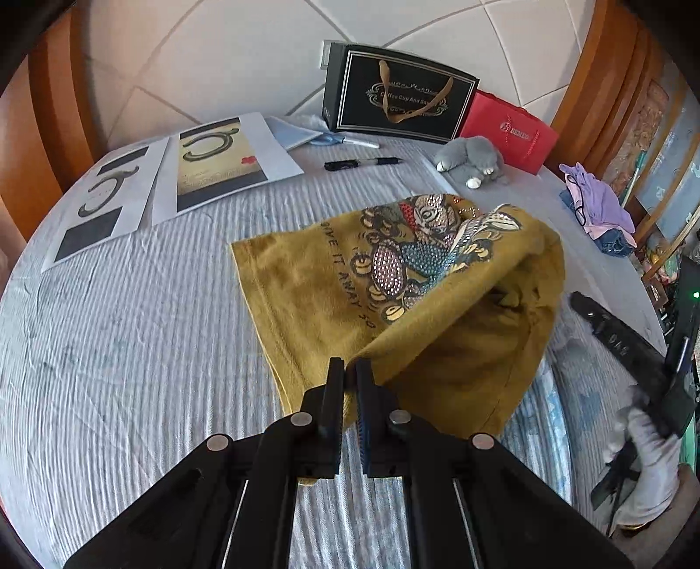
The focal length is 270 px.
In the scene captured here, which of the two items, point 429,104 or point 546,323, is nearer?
point 546,323

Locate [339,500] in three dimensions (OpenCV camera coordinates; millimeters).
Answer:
(-4, 143, 154)

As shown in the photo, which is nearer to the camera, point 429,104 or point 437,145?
point 429,104

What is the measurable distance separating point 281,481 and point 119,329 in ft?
0.807

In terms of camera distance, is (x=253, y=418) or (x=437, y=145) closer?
(x=253, y=418)

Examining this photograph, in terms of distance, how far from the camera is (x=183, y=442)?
0.513 ft

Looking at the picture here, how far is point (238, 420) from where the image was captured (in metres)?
0.175

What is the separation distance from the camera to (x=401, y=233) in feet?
0.802

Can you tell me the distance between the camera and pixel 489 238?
0.512 ft

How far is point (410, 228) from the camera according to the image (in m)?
0.249

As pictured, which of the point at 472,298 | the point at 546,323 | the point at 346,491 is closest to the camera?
the point at 472,298

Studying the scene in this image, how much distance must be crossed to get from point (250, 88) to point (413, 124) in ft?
1.350

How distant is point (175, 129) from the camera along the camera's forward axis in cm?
50.5

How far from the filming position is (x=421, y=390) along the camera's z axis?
0.170 metres

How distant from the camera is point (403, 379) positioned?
17.3 cm

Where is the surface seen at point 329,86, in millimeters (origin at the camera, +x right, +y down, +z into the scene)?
(-30, -398, 391)

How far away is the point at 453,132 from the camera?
46.4 cm

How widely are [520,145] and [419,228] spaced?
1.612 ft

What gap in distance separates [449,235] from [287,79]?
1.933ft

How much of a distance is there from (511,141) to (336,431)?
0.671 metres

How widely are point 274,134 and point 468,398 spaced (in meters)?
0.481

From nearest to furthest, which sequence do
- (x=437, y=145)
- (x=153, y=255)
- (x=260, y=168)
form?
(x=153, y=255) < (x=260, y=168) < (x=437, y=145)

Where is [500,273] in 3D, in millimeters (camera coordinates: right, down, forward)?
(89, -14, 136)
